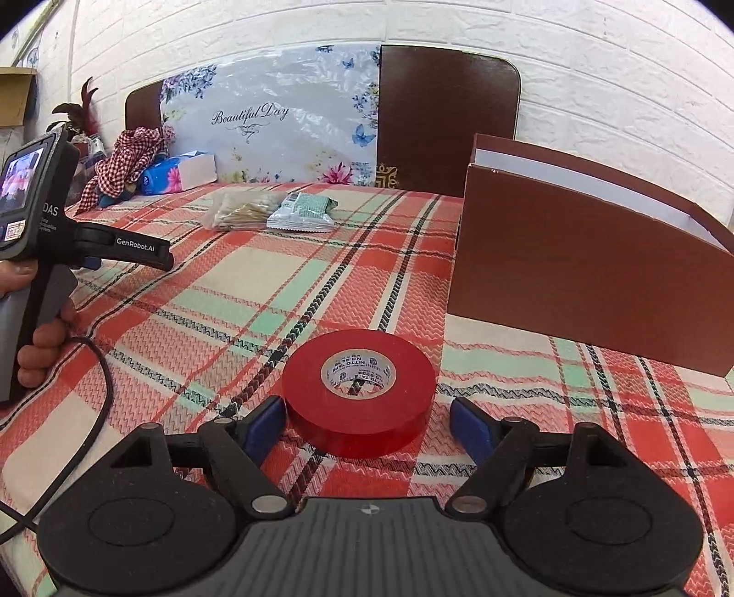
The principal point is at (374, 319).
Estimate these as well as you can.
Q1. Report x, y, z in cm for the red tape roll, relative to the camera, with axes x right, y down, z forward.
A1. (0.2, 3.9, 12.9)

